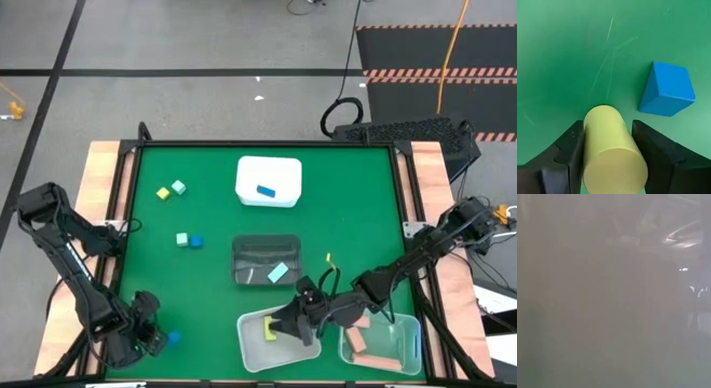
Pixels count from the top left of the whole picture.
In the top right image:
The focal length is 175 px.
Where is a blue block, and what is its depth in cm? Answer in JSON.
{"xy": [667, 89], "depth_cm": 11.2}
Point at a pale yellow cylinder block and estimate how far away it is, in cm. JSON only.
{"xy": [613, 156], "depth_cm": 7.2}
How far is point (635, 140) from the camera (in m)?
0.090
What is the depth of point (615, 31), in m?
0.108
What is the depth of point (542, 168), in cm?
3.6
